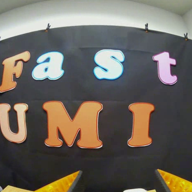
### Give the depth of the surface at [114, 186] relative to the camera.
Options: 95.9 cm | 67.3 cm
67.3 cm

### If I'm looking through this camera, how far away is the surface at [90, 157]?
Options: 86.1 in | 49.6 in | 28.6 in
28.6 in

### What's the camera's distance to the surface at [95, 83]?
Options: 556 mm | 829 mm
829 mm

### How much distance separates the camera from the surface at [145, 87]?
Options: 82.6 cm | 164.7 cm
82.6 cm

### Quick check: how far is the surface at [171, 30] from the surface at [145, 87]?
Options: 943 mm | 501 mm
943 mm

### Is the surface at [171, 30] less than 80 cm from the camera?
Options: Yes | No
No

